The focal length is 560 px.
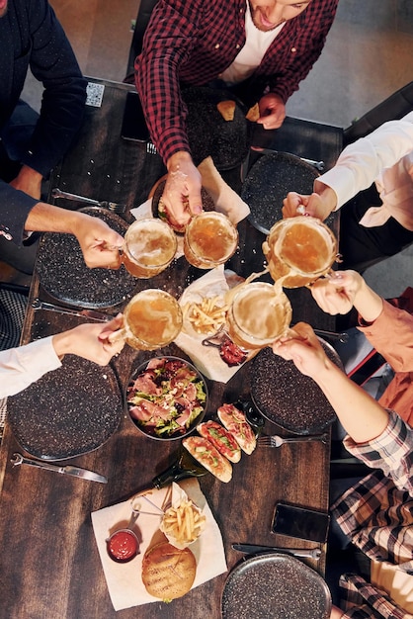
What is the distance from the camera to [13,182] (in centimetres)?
241

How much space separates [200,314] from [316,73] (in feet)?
9.34

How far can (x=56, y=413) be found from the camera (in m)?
1.92

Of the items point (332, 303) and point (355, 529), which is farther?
point (355, 529)

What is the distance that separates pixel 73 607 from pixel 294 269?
1.30 meters

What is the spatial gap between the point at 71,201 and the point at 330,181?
3.20 feet

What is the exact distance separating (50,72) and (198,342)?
1.26 m

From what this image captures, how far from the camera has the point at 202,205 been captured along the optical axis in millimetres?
2047

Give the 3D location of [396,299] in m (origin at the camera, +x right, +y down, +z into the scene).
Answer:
(0.79, -0.04, 2.32)

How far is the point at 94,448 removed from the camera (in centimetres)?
190

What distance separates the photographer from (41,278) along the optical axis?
2.00 m

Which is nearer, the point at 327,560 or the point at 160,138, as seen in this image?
the point at 160,138

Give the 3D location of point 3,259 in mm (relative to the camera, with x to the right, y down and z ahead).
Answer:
(-959, -236, 2648)

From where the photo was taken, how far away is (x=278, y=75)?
2.55 meters

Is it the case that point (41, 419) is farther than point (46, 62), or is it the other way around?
point (46, 62)

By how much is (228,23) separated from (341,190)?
0.81 metres

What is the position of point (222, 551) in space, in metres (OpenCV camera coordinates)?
(0.06, 0.82, 1.91)

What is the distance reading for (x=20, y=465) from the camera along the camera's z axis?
1871mm

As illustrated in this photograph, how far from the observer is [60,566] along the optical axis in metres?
1.83

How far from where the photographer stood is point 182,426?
1944 millimetres

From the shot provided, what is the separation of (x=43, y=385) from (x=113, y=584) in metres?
0.69
